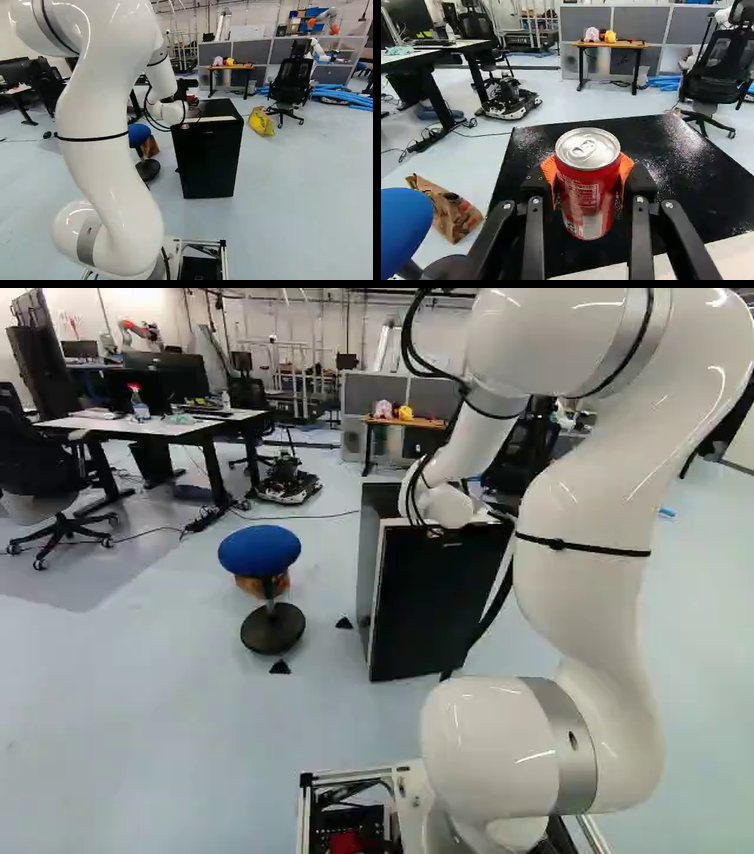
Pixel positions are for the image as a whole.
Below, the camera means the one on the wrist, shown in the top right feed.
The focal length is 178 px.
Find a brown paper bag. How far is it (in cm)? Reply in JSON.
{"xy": [446, 213], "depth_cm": 90.0}
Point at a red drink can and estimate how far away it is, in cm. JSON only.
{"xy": [589, 188], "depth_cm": 13.9}
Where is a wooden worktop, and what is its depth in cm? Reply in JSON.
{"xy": [636, 45], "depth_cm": 239.1}
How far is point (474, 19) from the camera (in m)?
2.07
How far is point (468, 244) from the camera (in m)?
0.94
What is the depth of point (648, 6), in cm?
254.8
